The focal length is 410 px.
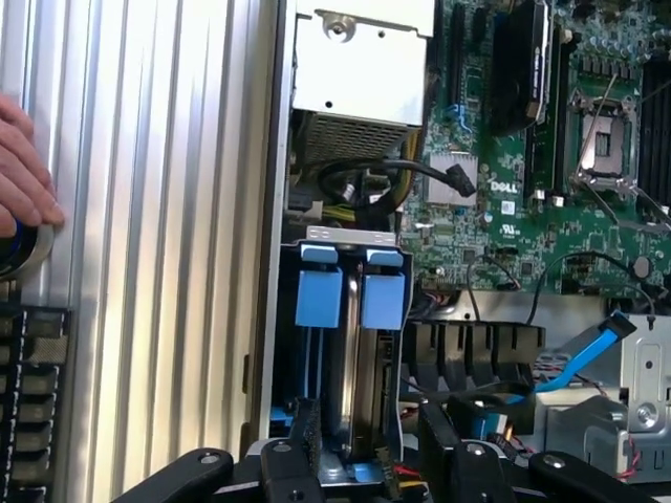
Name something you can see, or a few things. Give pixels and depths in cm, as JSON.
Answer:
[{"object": "silver power-supply box", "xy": [362, 80], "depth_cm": 19.1}, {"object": "disk", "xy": [382, 299], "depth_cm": 20.3}, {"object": "motherboard", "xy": [524, 199], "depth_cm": 37.4}]

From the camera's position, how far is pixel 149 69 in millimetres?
333

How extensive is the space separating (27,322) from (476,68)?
41.2 centimetres

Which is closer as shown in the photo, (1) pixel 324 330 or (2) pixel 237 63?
(1) pixel 324 330

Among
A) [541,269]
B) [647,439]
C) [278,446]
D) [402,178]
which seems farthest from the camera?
[541,269]

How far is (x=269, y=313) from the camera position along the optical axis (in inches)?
6.97

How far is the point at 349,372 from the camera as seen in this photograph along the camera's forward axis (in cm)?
20.7

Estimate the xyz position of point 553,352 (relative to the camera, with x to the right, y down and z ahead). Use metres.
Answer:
(0.211, 0.093, 0.395)

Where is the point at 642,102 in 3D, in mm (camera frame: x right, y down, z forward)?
(301, -151, 399)

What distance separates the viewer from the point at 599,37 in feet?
1.276

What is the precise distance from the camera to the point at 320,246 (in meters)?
0.194

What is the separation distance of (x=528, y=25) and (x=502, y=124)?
2.79 inches

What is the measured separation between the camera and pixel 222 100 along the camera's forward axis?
345 millimetres

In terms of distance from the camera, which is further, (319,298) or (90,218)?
(90,218)

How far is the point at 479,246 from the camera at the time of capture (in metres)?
0.365

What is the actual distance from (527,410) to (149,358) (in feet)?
0.942

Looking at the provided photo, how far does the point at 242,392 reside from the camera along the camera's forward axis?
324 mm

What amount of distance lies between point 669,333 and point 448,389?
0.184 metres
